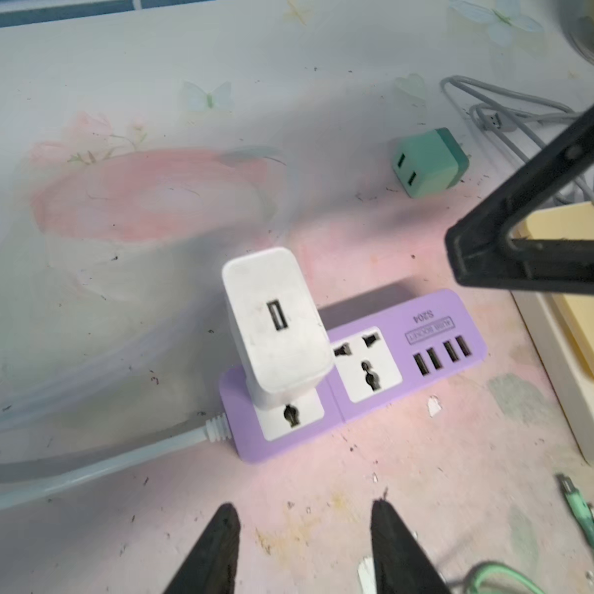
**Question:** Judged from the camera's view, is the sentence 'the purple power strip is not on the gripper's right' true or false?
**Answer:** false

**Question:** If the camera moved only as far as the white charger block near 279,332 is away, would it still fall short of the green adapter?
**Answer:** yes

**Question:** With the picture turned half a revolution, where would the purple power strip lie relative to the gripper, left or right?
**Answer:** left

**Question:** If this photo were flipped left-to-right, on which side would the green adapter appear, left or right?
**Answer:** left

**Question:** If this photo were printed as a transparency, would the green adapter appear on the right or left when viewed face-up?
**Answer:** right

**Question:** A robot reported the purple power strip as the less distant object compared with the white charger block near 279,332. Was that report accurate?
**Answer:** no

